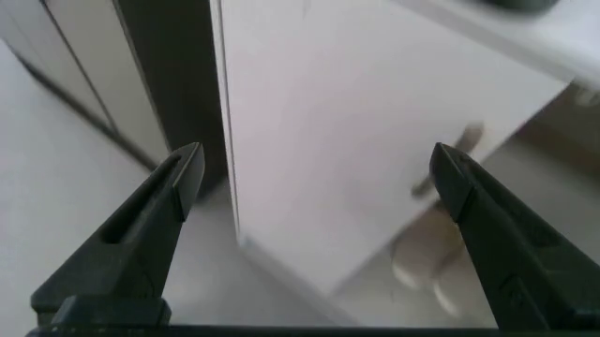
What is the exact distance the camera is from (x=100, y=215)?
2.794 ft

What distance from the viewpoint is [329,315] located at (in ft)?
2.249

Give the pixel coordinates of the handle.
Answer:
(470, 137)

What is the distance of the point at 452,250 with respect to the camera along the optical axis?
1.700 feet

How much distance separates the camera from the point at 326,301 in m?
0.686

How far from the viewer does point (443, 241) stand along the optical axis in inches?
20.79

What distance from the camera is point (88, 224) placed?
83.6cm
